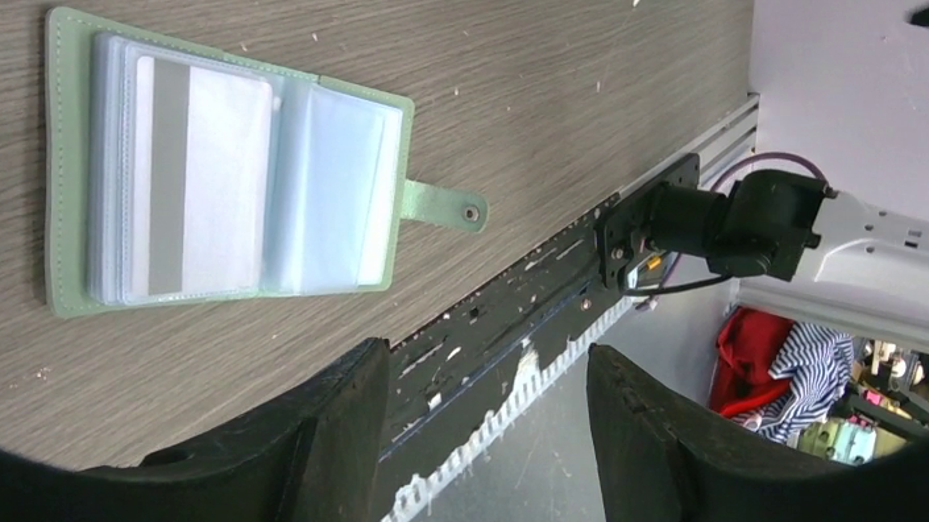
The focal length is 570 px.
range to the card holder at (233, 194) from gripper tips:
14.0 cm
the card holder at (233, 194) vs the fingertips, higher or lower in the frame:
higher
